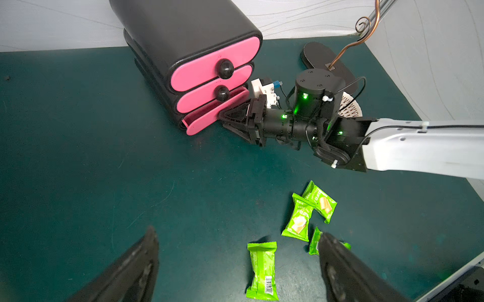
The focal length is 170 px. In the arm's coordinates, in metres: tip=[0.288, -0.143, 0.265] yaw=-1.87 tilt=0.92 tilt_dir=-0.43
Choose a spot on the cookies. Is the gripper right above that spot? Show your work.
Cookies: pixel (263, 270)
Going straight down, the gripper lands at: (217, 235)
Error right in the picture ≈ 0.080 m
Error up in the picture ≈ -0.051 m
Picture right, in the arm's axes = (cos(yaw), sin(yaw)) = (cos(-1.87), sin(-1.87)) = (-0.295, -0.956)
Picture up, in the arm's axes = (-sin(yaw), cos(yaw)) = (0.956, -0.295)
Move = error right × picture right + error up × picture up = 0.080 × (-0.295, -0.956) + (-0.051) × (0.956, -0.295) = (-0.072, -0.061) m
New position = tip + move = (0.288, -0.143) + (-0.072, -0.061) = (0.216, -0.204) m
Distance to move = √((-0.072)² + (-0.061)²) = 0.094 m
Lined up (within 0.02 m)? 0.094 ≥ 0.02, so no
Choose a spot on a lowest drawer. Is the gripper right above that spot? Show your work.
Lowest drawer: pixel (209, 117)
Going straight down, the gripper lands at: (217, 235)
Error right in the picture ≈ -0.031 m
Error up in the picture ≈ 0.216 m
Picture right, in the arm's axes = (cos(yaw), sin(yaw)) = (cos(-1.87), sin(-1.87)) = (-0.295, -0.956)
Picture up, in the arm's axes = (-sin(yaw), cos(yaw)) = (0.956, -0.295)
Move = error right × picture right + error up × picture up = -0.031 × (-0.295, -0.956) + 0.216 × (0.956, -0.295) = (0.216, -0.034) m
New position = tip + move = (0.288, -0.143) + (0.216, -0.034) = (0.504, -0.177) m
Distance to move = √(0.216² + (-0.034)²) = 0.219 m
Lined up (within 0.02 m)? 0.219 ≥ 0.02, so no
